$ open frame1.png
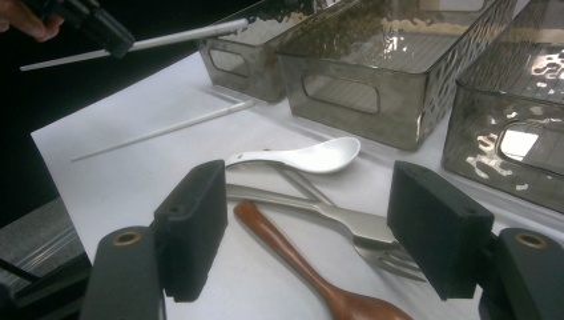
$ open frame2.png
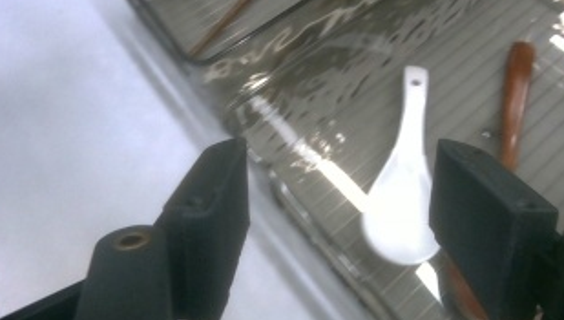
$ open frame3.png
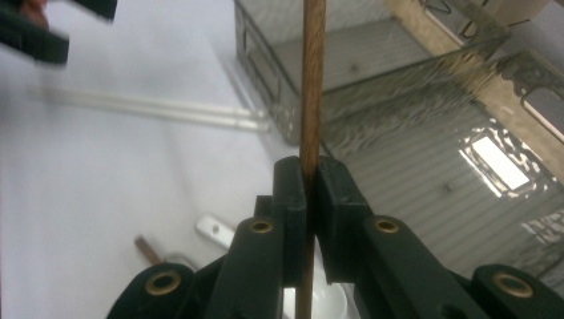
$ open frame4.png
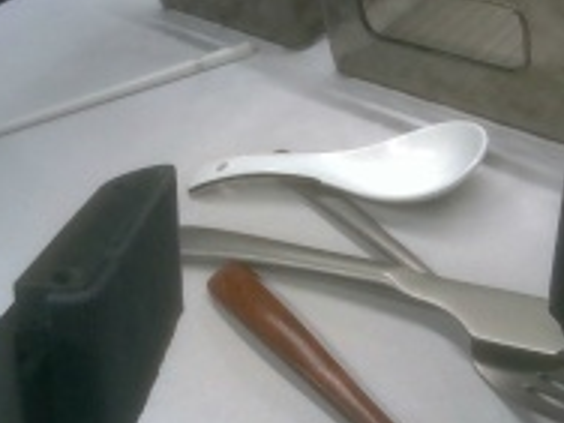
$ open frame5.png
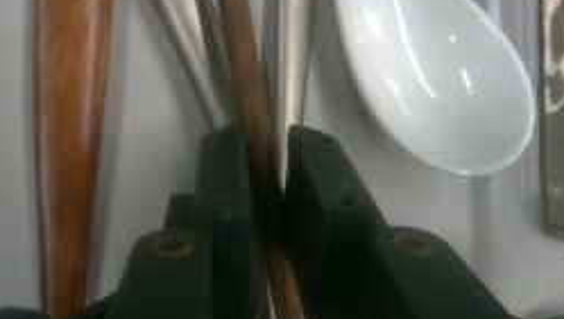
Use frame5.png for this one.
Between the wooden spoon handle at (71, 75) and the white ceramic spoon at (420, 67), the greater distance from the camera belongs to the white ceramic spoon.
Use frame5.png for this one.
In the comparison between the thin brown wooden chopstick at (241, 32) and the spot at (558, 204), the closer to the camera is the thin brown wooden chopstick at (241, 32).
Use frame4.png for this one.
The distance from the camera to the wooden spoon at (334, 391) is 207mm.
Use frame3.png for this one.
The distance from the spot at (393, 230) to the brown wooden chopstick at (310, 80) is 47mm.
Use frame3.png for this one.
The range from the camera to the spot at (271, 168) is 281mm.
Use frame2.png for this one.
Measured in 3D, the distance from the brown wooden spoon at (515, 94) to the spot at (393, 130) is 80mm.
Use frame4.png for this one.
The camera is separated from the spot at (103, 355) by 73mm.
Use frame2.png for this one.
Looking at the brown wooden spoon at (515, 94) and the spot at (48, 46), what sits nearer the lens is the brown wooden spoon at (515, 94).
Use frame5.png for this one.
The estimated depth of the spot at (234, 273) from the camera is 72mm.
